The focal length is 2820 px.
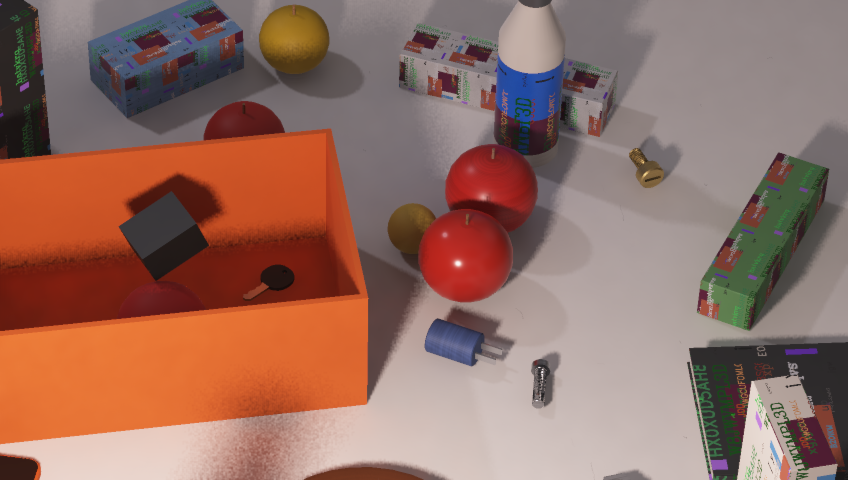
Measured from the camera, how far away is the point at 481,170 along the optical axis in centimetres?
236.1

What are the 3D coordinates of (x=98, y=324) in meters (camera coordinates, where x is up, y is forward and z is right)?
(-0.064, 2.151, -0.248)

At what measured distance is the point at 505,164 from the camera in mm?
2365

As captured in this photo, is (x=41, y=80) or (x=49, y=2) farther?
(x=49, y=2)

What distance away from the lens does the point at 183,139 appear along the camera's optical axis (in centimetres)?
248.6

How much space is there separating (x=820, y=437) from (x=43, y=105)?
77.8 cm

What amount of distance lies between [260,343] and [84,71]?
46.3 centimetres

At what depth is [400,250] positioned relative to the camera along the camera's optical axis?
2375mm

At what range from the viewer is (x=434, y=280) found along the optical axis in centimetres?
231.4

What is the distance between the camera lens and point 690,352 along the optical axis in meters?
2.286

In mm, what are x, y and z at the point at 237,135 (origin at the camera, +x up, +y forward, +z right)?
(89, 2402, -159)

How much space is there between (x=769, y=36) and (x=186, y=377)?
710 mm

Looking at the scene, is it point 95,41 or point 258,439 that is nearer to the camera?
point 258,439

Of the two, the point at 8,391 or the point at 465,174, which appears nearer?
the point at 8,391

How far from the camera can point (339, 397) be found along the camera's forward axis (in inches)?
88.55

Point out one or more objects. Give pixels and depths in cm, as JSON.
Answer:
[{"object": "box", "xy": [165, 55], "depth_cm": 249.7}]

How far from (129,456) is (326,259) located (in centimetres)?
26.8

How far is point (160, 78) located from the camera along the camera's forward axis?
2.499 m
